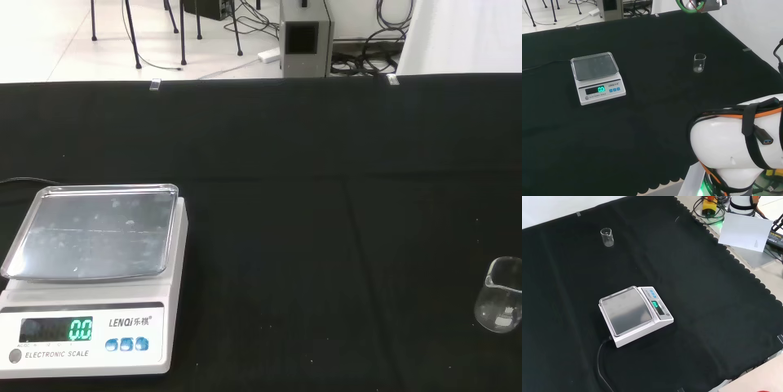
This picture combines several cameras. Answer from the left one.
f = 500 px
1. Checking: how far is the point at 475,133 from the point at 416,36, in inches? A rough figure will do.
approx. 41 inches
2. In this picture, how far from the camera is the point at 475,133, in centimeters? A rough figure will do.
approx. 91 centimeters
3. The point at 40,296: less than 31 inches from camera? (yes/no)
yes
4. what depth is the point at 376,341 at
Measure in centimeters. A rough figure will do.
approx. 57 centimeters
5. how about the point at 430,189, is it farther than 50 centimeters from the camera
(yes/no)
yes
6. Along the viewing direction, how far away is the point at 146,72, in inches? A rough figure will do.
approx. 97 inches
